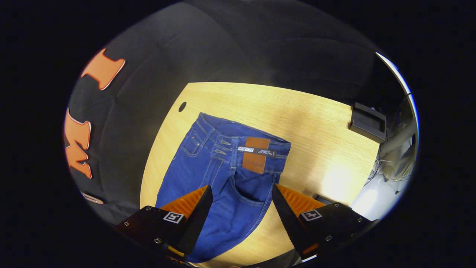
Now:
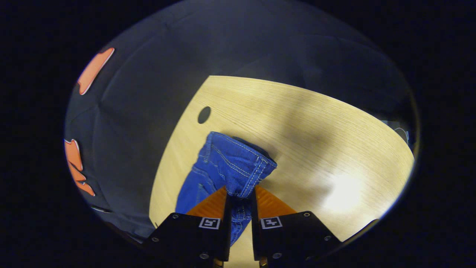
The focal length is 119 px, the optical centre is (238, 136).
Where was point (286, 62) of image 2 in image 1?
[245, 68]
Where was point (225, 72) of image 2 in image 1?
[200, 80]
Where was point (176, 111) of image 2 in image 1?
[166, 107]
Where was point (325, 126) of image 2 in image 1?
[235, 97]
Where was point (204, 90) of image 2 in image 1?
[185, 93]
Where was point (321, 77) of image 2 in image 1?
[276, 76]
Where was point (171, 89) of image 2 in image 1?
[163, 92]
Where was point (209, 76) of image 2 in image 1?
[188, 83]
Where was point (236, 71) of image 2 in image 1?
[207, 78]
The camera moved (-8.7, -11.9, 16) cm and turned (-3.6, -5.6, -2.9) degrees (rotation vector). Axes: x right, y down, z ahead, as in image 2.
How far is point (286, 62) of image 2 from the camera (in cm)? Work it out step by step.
In image 1: (245, 68)
Lens distortion: too large to triangulate
Depth ≈ 37.5 cm
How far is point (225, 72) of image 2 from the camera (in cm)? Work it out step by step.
In image 1: (200, 80)
Lens distortion: too large to triangulate
Depth ≈ 39.3 cm
